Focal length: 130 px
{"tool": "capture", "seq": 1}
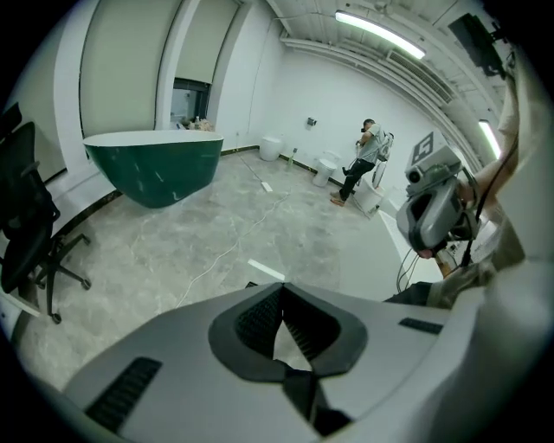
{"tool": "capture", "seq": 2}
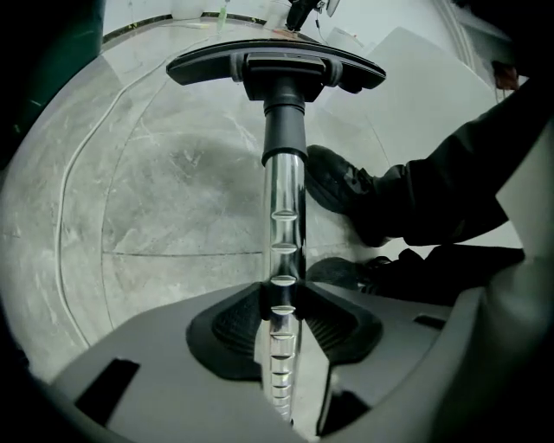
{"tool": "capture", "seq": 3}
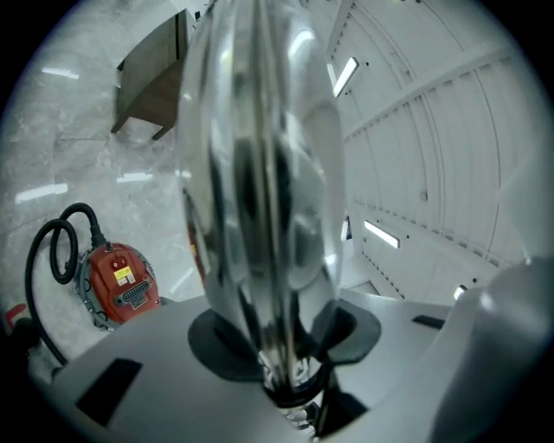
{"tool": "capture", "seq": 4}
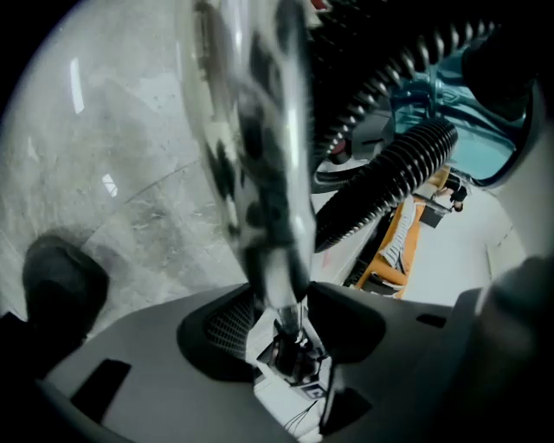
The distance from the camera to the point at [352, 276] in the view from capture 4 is 156 cm.
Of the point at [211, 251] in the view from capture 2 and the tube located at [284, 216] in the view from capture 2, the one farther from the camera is the point at [211, 251] in the view from capture 2.
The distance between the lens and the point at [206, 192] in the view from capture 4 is 15 cm.
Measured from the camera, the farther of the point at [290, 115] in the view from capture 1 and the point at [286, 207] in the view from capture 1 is the point at [290, 115] in the view from capture 1.
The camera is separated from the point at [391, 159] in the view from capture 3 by 173 cm.
